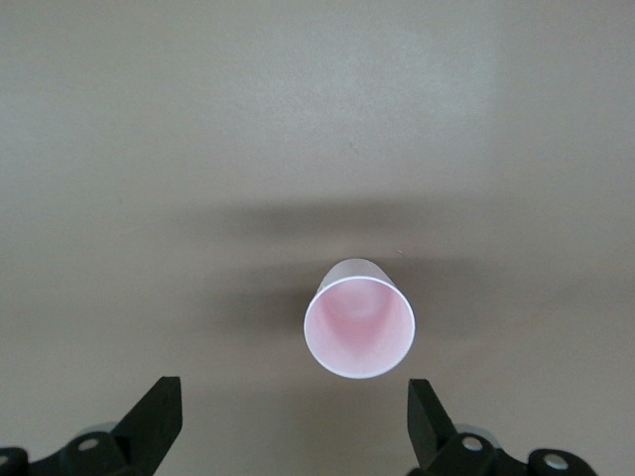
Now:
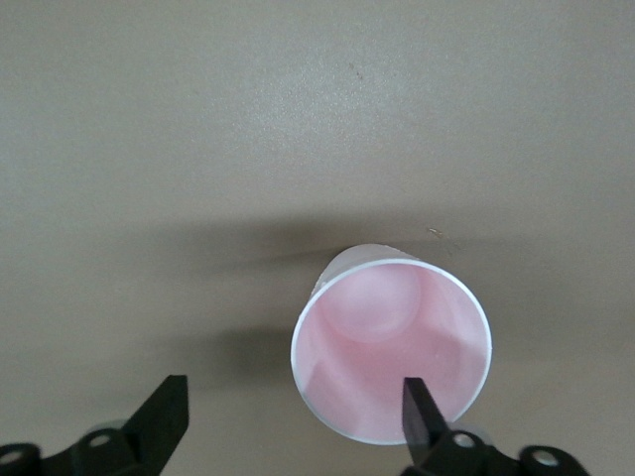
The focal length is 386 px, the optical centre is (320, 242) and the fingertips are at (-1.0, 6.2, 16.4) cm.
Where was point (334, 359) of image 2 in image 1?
[330, 329]
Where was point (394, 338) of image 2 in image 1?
[368, 320]
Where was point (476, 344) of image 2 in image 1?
[409, 333]
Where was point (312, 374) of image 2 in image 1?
[316, 338]
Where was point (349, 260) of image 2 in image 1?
[343, 272]
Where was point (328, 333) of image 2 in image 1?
[327, 314]
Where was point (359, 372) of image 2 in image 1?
[342, 336]
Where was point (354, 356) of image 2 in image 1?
[342, 328]
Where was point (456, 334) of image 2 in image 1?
[402, 326]
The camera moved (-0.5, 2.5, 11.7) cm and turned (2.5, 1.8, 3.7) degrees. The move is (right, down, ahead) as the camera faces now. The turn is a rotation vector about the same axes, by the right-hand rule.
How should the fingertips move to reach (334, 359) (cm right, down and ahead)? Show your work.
Match in image 1: (330, 329)
Lens distortion: small, but there's too little parallax to triangulate reliably
Depth ≈ 19.2 cm
Right of the camera = (x - centre x) × depth / focal length = (334 - 320) × 19.2 / 386 = 0.7 cm
Down from the camera = (y - centre y) × depth / focal length = (359 - 242) × 19.2 / 386 = 5.8 cm
From the fingertips = (right, down, depth) - fingertips = (0.7, 5.8, 19.2) - (-1.0, 6.2, 16.4) = (1.7, -0.4, 2.8) cm
Between the fingers? no
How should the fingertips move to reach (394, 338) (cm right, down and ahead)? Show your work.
Match in image 1: (368, 320)
Lens distortion: small
Corrected for the turn = (368, 320) rotated by (-2.5, -1.8, -3.7) degrees = (362, 334)
Shift in x = 362 - 394 = -32 px
Pixels from centre = 362 - 320 = 42 px
Depth = (focal length × move right - pixels from centre × move ahead) / shift = (386 × (-0.5) - 42 × 11.7) / (-32) = (-193 - 491.4) / (-32) = -684.4 / (-32) = 21.4 cm
Right of the camera = (x - centre x) × depth / focal length = (394 - 320) × 21.4 / 386 = 4.1 cm
Down from the camera = (y - centre y) × depth / focal length = (338 - 242) × 21.4 / 386 = 5.3 cm
From the fingertips = (right, down, depth) - fingertips = (4.1, 5.3, 21.4) - (-1.0, 6.2, 16.4) = (5.1, -0.9, 5.0) cm
Between the fingers? no
